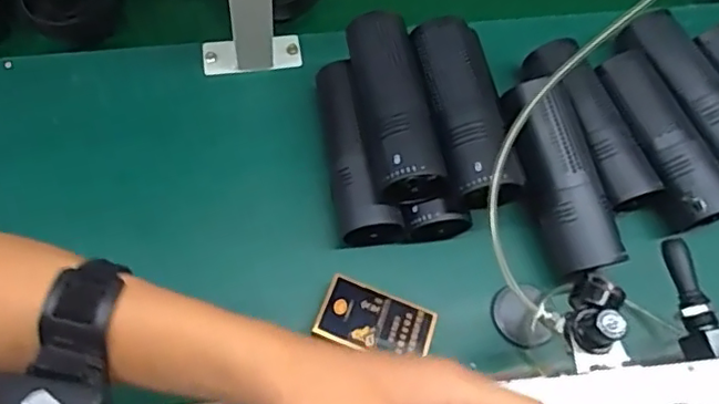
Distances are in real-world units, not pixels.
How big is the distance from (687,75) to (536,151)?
187 mm

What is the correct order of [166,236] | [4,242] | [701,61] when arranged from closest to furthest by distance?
[4,242] → [166,236] → [701,61]

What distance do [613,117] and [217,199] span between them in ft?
1.185

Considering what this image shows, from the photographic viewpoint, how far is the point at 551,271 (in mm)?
584

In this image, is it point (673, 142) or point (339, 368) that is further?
point (673, 142)

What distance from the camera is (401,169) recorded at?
47.7 cm

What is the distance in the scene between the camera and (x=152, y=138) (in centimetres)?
56.4

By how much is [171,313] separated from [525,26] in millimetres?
507

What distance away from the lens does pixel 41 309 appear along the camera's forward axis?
303 mm

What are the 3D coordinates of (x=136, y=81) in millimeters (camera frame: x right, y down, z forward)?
(-222, -119, 584)

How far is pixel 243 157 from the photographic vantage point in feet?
1.841

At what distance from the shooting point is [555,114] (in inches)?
21.58

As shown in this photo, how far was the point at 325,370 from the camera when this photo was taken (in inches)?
11.49

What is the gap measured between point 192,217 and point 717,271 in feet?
1.488

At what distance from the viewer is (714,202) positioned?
0.563 m

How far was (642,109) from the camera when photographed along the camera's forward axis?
59.4cm

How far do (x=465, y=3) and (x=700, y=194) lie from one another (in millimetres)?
388

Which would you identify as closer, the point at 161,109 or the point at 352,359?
the point at 352,359

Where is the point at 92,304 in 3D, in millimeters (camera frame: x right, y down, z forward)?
(-132, 50, 300)

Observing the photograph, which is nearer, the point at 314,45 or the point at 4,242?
the point at 4,242

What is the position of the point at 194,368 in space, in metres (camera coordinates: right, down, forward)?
(-0.080, 0.078, 0.301)

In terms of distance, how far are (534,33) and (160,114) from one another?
0.388 metres

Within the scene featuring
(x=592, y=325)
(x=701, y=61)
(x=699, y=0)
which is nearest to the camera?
(x=592, y=325)
